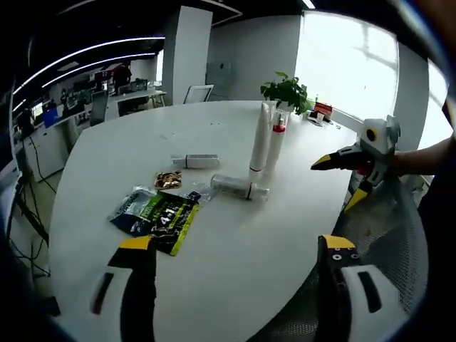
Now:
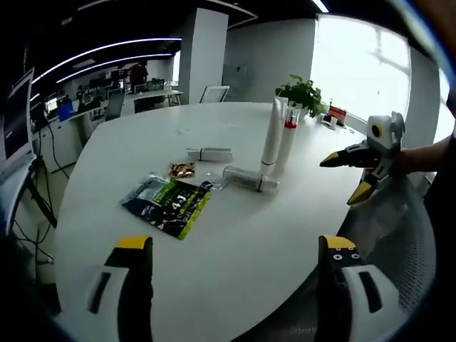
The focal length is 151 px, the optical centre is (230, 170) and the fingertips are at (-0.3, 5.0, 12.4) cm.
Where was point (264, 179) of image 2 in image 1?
[253, 187]
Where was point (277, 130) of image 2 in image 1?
[265, 134]
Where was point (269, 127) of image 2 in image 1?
[257, 132]
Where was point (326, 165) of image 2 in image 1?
[317, 168]
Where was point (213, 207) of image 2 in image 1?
[203, 219]
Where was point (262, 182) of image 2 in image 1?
[251, 190]
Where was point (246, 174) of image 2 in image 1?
[235, 182]
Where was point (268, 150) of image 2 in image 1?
[256, 156]
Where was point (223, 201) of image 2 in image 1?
[213, 212]
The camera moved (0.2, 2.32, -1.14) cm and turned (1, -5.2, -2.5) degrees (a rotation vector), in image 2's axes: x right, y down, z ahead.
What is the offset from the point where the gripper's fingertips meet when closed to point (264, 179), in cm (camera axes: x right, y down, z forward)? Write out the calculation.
Same point in image 1: (253, 187)
Lens distortion: small
Without the rotation = (253, 187) rotated by (-1, 5.2, 2.5) degrees = (266, 191)
Shift in y = 191 - 179 = 12 px
Pixels from centre = 191 - 170 = 21 px
Depth = (focal length * move down - pixels from centre * move ahead) / shift = (151 * 2.32 - 21 * (-1.14)) / 12 = (350.32 - (-23.94)) / 12 = 374.26 / 12 = 31.2 cm
Right of the camera = (x - centre x) * depth / focal length = (264 - 230) * 31.2 / 151 = 7.0 cm
Down from the camera = (y - centre y) * depth / focal length = (179 - 170) * 31.2 / 151 = 1.9 cm
Offset = (right, down, depth) - fingertips = (7.0, 1.9, 31.2) - (-0.3, 5.0, 12.4) = (7.3, -3.1, 18.8) cm
If I closed now, would that point be between the fingertips? no
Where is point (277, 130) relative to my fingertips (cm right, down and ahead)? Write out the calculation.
Same point in image 1: (265, 134)
Lens distortion: small
Without the rotation = (265, 134) rotated by (-1, 5.2, 2.5) degrees = (281, 138)
Shift in y = 138 - 130 = 8 px, too small to triangulate
Depth ~ 30.0 cm
Right of the camera ~ 9.8 cm
Down from the camera ~ -8.6 cm
Offset = (right, down, depth) - fingertips = (9.8, -8.6, 30.0) - (-0.3, 5.0, 12.4) = (10.1, -13.6, 17.6) cm
If I closed now, would that point be between the fingertips? no
